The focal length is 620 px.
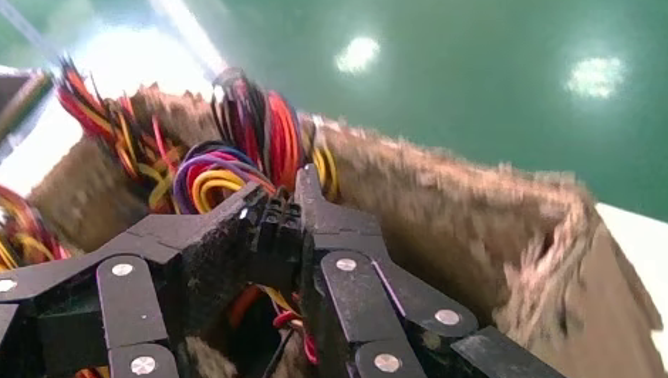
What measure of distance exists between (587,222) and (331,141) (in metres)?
0.094

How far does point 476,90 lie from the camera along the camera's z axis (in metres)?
1.548

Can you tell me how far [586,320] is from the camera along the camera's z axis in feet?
0.546

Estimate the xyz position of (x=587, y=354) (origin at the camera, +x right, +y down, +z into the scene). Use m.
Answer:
(0.065, 0.043, 0.173)

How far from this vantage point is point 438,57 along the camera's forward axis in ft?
5.485

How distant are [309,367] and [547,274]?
0.287 feet

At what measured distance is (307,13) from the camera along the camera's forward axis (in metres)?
2.095

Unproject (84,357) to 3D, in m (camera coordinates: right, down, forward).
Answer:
(-0.044, 0.030, 0.106)

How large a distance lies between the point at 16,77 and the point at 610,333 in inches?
75.34

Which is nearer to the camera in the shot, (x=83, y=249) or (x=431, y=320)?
(x=431, y=320)

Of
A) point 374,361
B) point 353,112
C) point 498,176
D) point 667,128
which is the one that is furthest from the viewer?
point 353,112

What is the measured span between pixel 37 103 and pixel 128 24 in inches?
48.34

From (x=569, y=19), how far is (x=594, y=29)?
7.6 centimetres

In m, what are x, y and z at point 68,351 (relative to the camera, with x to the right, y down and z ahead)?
(-0.047, 0.029, 0.104)

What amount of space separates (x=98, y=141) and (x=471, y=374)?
27.1cm

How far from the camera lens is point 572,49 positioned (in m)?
1.482

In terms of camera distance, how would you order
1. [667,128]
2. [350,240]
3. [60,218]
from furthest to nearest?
[667,128]
[60,218]
[350,240]

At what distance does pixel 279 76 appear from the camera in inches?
77.48

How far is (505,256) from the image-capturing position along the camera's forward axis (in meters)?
0.202

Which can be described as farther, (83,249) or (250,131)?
(83,249)

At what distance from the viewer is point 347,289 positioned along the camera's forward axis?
10.9 cm

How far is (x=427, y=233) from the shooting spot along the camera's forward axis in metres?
0.221

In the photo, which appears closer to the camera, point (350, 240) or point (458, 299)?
point (350, 240)
